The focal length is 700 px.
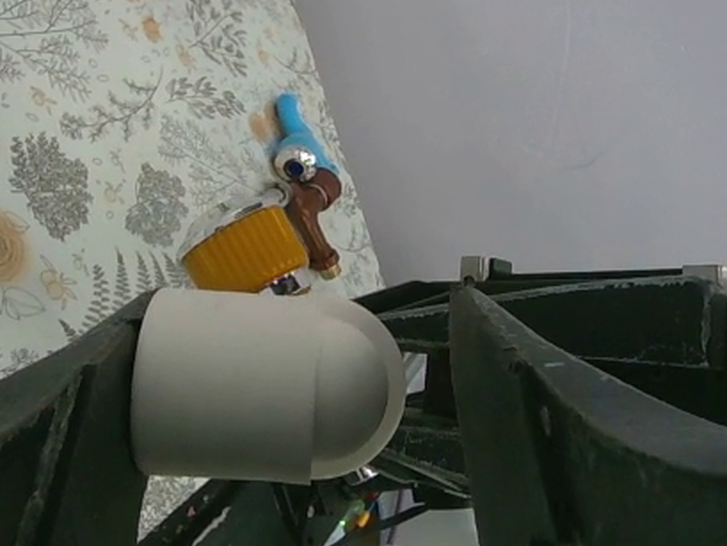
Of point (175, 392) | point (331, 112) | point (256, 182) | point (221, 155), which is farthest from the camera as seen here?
point (331, 112)

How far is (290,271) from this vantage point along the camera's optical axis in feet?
0.719

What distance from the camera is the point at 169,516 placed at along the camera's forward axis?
1.373 feet

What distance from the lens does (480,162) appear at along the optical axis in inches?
31.60

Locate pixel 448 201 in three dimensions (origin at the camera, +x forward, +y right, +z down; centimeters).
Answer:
(82.6, 10.0, -8.4)

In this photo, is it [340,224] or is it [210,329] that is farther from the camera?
[340,224]

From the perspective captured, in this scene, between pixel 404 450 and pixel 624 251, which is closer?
pixel 404 450

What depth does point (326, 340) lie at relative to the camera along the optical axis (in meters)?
0.117

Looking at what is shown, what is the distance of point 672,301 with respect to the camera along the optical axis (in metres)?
0.172

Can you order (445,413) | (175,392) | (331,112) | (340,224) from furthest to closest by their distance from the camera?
(331,112)
(340,224)
(445,413)
(175,392)

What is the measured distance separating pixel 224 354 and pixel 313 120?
65.1cm

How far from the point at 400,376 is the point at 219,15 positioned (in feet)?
1.824

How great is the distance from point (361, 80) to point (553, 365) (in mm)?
761

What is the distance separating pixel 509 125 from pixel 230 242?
0.628 meters

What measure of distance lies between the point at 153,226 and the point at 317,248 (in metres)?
0.200

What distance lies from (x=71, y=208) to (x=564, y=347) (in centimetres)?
31.2

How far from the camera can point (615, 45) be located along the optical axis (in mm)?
726

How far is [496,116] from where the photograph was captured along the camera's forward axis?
0.784 m

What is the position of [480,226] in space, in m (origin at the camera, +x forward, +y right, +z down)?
(0.822, 0.136, -0.055)

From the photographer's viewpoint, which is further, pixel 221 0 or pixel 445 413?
pixel 221 0

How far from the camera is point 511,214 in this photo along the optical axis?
80.6 cm

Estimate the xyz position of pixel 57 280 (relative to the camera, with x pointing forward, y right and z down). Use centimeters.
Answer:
(37.6, -16.9, 0.4)

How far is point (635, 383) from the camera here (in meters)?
0.181
